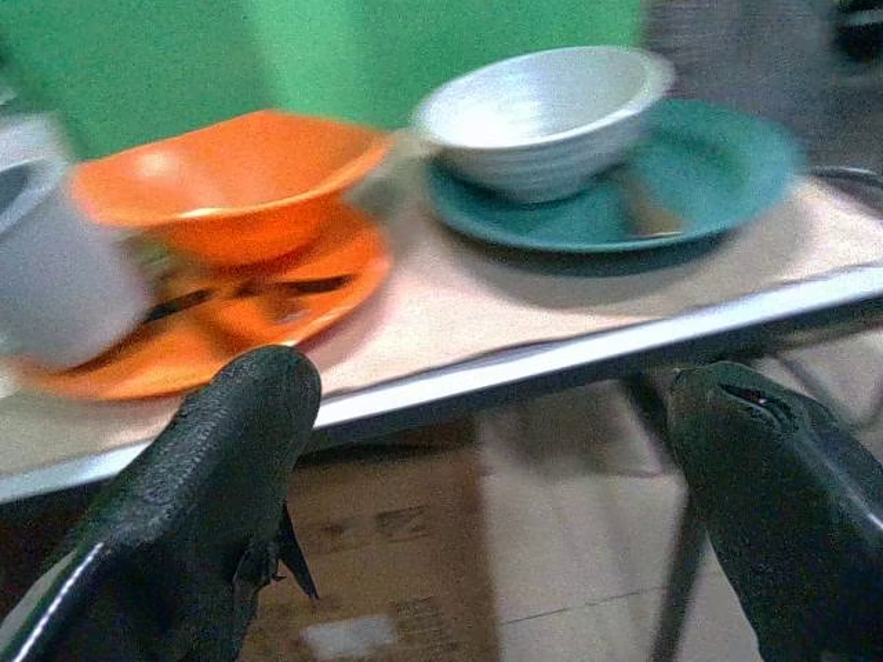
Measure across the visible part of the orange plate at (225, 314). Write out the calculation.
True size ≈ 19.3 cm
Edges: (49, 391), (384, 246)
Size in pixels = √((384 − 49)² + (391 − 246)²) = 365 px
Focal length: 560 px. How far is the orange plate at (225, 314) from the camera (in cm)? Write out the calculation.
Distance = focal length × true size ÷ size in pixels = 560 × 19.3 ÷ 365 = 29.6 cm
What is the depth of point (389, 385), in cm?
28.3
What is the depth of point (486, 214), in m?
0.361
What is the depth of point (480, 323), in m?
0.302
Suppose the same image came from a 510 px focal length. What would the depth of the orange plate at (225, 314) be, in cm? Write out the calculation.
Distance = focal length × true size ÷ size in pixels = 510 × 19.3 ÷ 365 = 27.0 cm
